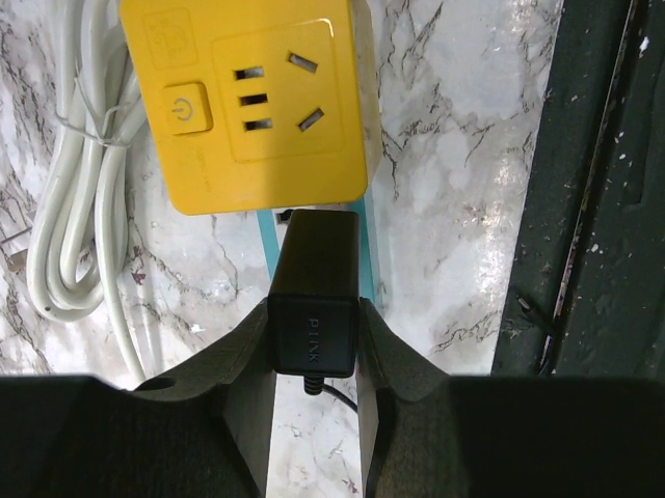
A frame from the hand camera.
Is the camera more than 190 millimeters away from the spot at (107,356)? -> Yes
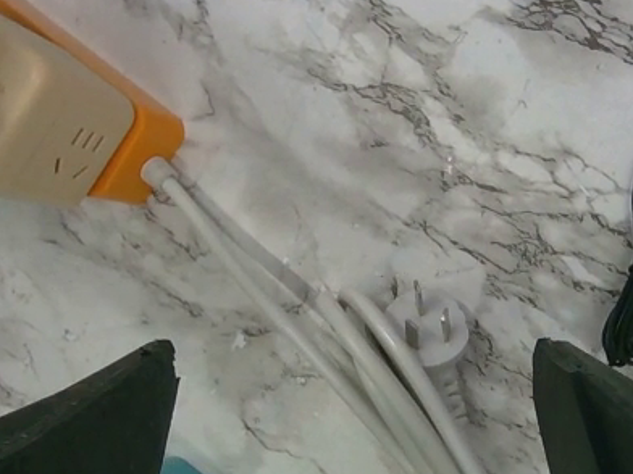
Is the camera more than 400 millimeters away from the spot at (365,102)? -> No
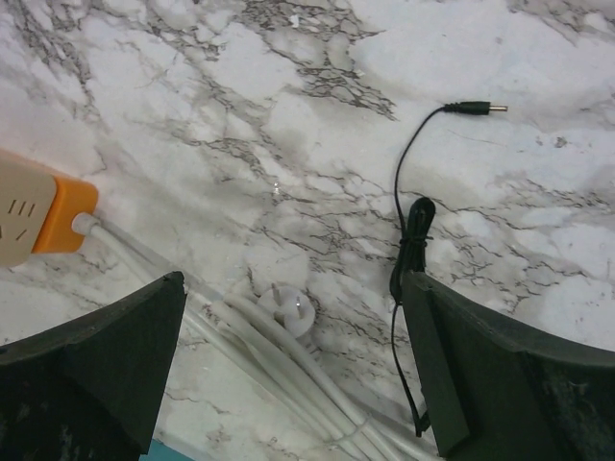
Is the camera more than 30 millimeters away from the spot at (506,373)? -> Yes
